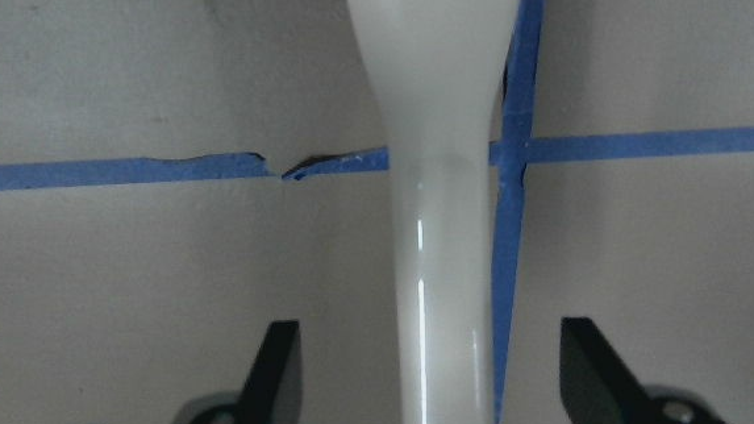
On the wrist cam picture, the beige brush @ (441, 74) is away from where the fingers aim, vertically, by 2.9 inches up.
